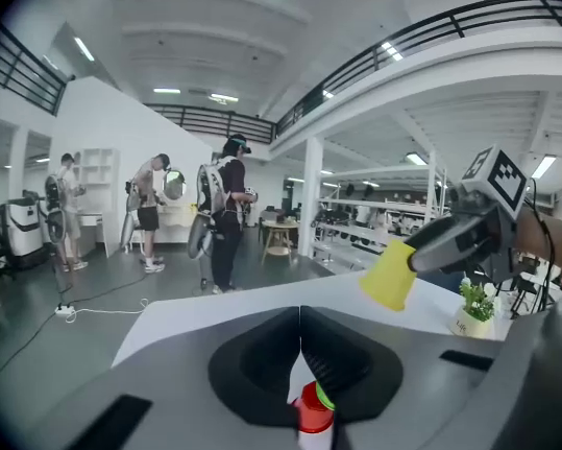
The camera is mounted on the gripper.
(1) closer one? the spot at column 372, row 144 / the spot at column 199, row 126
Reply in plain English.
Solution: The spot at column 372, row 144 is in front.
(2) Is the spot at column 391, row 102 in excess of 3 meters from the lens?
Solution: Nope.
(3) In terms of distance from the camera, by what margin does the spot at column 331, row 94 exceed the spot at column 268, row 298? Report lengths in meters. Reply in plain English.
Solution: It's 2.17 meters farther away.
